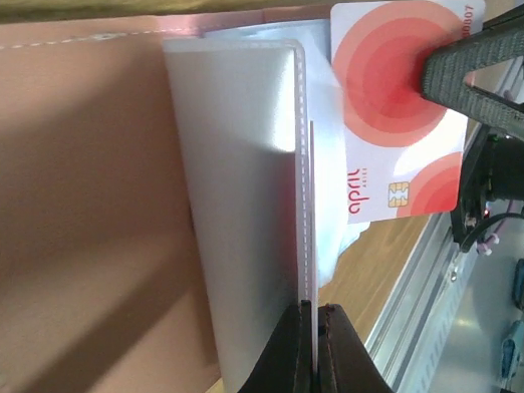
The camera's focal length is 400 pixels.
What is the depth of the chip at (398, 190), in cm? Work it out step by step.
Real size ≈ 1.1 cm
Endpoints: (398, 181), (398, 207)
Size in pixels = 207 - 181 = 26 px
Distance = focal length * real size / size in pixels = 400 * 1.1 / 26 = 16.9 cm
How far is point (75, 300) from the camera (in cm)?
9.0
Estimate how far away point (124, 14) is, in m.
0.094
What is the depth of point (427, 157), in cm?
15.8
